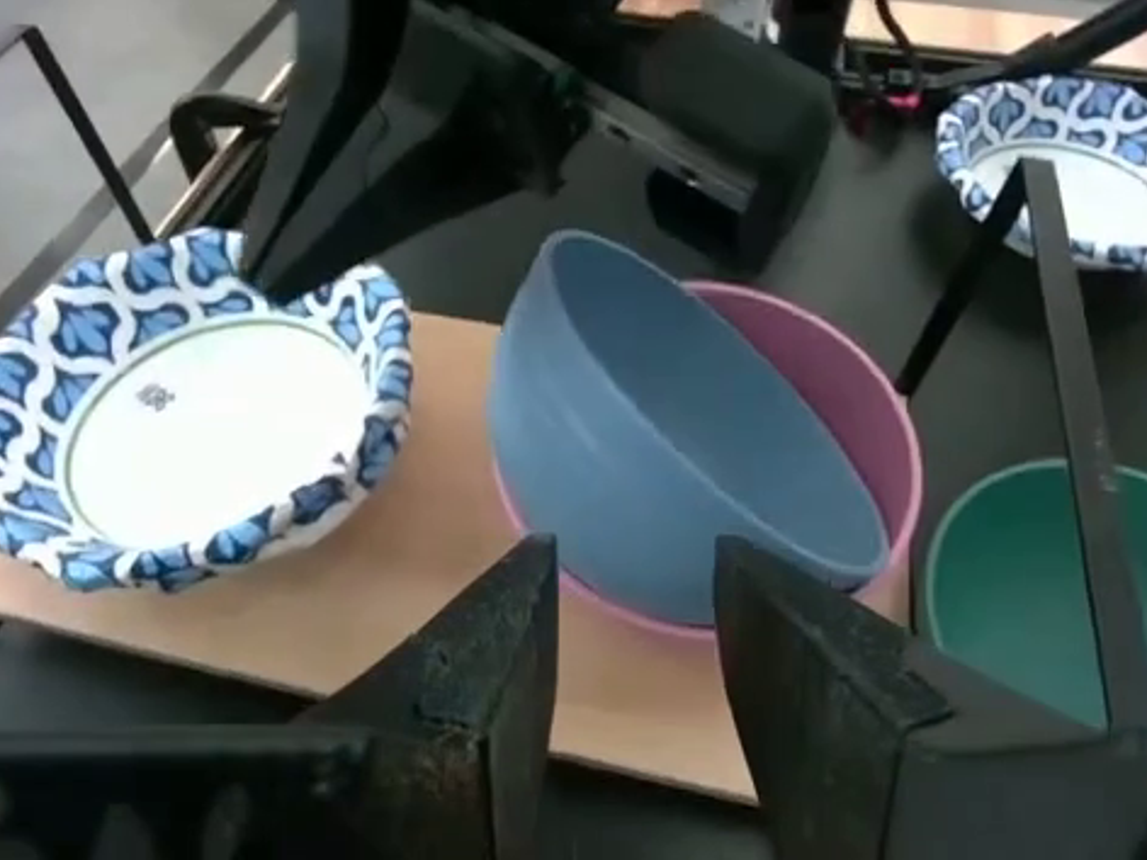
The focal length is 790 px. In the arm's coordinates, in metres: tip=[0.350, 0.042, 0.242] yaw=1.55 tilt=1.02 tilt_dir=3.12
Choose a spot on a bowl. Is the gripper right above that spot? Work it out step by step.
Bowl: at (178, 419)
Where the gripper would land: below the image
Offset right in the image ≈ -0.190 m
Offset up in the image ≈ 0.175 m
Image right, in the arm's axes = (cos(yaw), sin(yaw)) = (cos(1.55), sin(1.55)) = (0.021, 1.000)
Image up, in the arm's axes = (-sin(yaw), cos(yaw)) = (-1.000, 0.021)
Move = offset right × image right + offset up × image up = -0.190 × (0.021, 1.000) + 0.175 × (-1.000, 0.021) = (-0.179, -0.186) m
Goal = tip + move = (0.350, 0.042) + (-0.179, -0.186) = (0.171, -0.144) m
Distance to move = √((-0.179)² + (-0.186)²) = 0.258 m
Lined up (within 0.02 m)? 0.258 ≥ 0.02, so no
